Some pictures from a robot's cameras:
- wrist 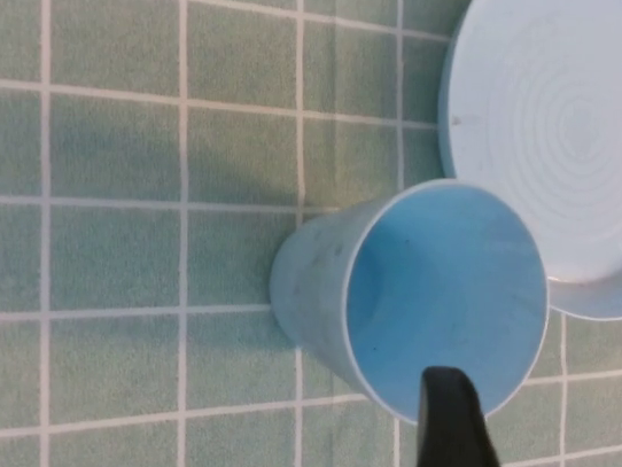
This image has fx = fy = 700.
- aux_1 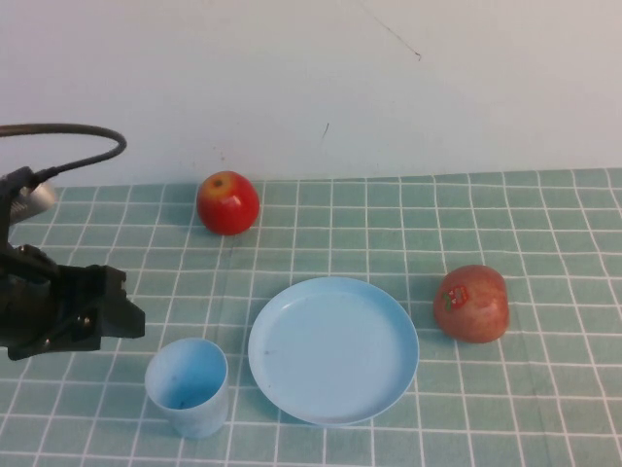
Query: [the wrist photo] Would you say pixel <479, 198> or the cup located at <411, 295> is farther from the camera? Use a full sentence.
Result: Between pixel <479, 198> and the cup located at <411, 295>, the one lying at greater depth is the cup located at <411, 295>.
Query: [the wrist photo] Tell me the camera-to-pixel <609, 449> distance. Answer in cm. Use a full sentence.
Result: The distance between the lens and pixel <609, 449> is 36.4 cm.
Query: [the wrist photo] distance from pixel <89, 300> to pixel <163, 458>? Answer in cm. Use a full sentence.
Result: As the crow flies, pixel <89, 300> to pixel <163, 458> is 6.8 cm.
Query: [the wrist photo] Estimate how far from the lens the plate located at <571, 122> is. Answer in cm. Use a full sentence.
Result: The distance from the camera to the plate located at <571, 122> is 35.2 cm.
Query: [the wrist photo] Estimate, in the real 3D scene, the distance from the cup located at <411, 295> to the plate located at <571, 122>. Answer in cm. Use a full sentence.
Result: The 3D distance between the cup located at <411, 295> and the plate located at <571, 122> comes to 13.8 cm.
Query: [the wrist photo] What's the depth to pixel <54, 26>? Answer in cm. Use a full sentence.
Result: From the lens, pixel <54, 26> is about 25.8 cm away.
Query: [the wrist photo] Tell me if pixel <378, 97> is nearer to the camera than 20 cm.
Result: no
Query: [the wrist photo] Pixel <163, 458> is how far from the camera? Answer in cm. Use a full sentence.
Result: Pixel <163, 458> sits 26.9 cm from the camera.
